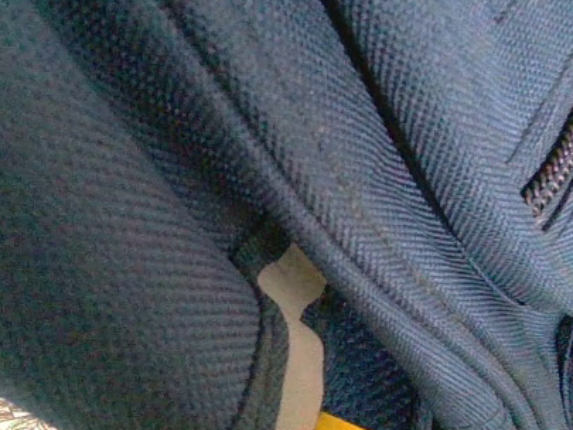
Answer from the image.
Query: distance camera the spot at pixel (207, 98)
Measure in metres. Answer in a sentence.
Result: From the lens, the spot at pixel (207, 98) is about 0.077 metres away.
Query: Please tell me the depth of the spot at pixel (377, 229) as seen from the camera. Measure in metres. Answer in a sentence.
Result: Along the camera's viewing axis, the spot at pixel (377, 229) is 0.100 metres out.
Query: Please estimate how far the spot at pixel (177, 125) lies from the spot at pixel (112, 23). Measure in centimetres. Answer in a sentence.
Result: The segment joining the spot at pixel (177, 125) and the spot at pixel (112, 23) has a length of 1.6 centimetres.
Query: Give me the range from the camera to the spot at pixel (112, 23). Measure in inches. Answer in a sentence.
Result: In camera coordinates, the spot at pixel (112, 23) has a depth of 2.7 inches.
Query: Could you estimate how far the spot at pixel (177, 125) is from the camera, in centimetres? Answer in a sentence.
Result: The spot at pixel (177, 125) has a depth from the camera of 7.8 centimetres.
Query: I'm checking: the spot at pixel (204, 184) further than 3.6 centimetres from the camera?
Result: Yep
